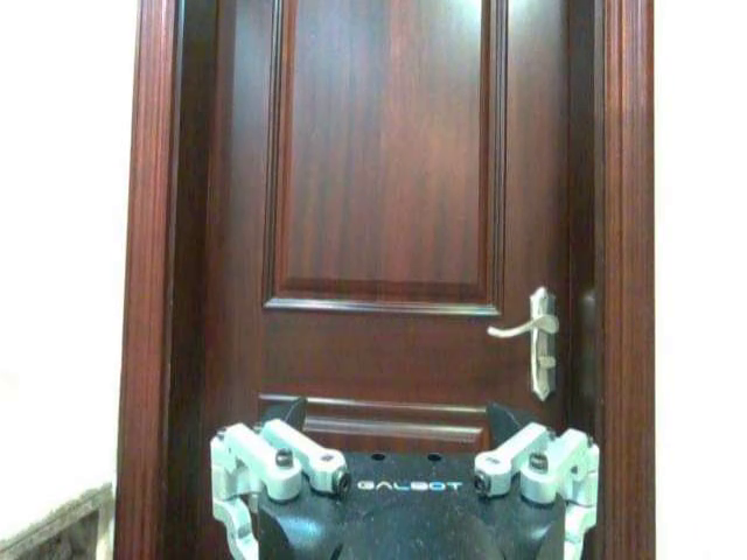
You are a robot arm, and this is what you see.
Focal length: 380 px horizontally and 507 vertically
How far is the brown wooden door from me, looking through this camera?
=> about 27.8 inches
